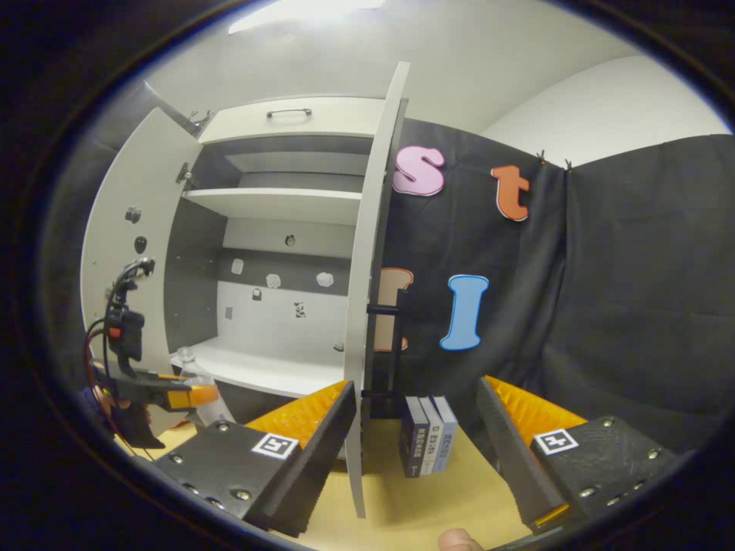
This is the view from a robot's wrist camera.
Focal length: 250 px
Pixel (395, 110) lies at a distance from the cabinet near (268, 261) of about 64 centimeters.
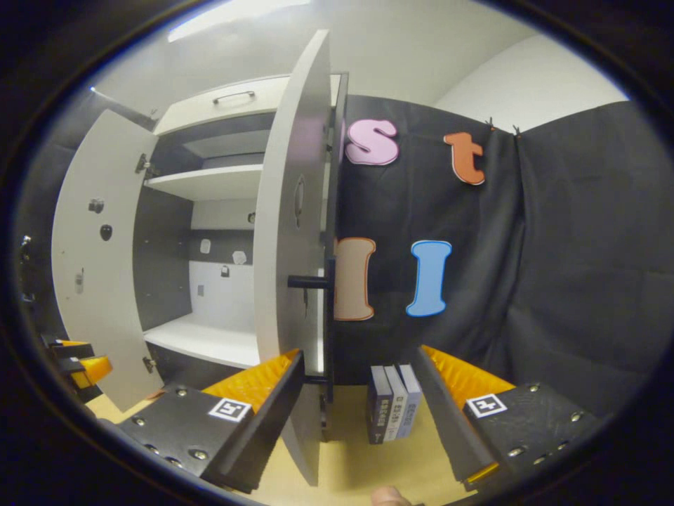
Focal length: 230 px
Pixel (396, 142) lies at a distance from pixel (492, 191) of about 43 centimeters.
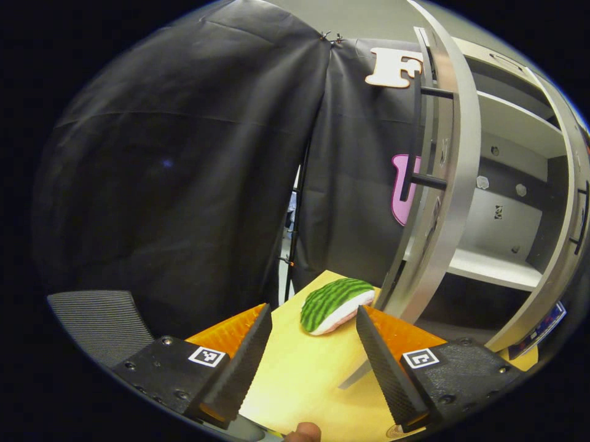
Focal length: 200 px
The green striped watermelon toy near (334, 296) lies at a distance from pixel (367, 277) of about 32 centimeters.
